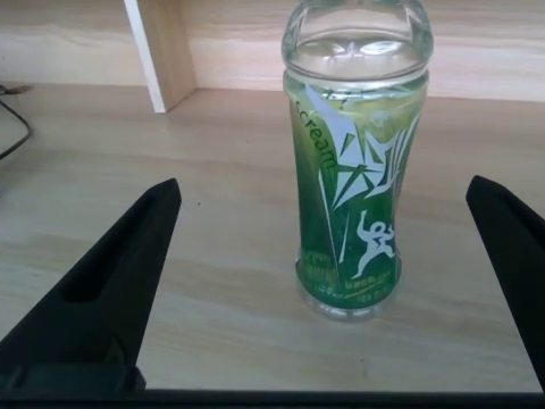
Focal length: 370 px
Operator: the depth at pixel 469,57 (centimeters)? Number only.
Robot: 45.8
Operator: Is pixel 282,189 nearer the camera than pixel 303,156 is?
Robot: No
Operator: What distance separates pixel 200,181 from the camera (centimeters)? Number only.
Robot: 39.8
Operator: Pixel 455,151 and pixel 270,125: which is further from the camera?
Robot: pixel 270,125
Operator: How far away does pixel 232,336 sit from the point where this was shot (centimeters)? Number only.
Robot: 24.3
